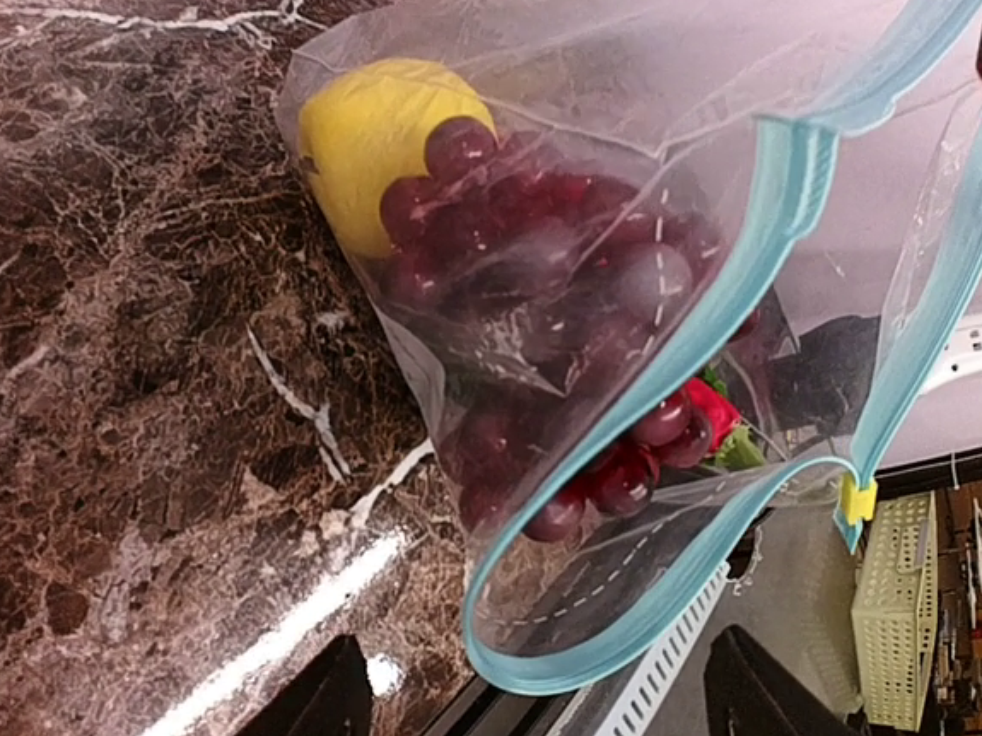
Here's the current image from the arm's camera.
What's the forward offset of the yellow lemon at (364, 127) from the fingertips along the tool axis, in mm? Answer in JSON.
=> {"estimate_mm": 127}
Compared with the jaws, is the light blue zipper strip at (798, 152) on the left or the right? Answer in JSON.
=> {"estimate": "right"}
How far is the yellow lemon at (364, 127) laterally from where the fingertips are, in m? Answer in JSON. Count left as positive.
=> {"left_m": 0.056}
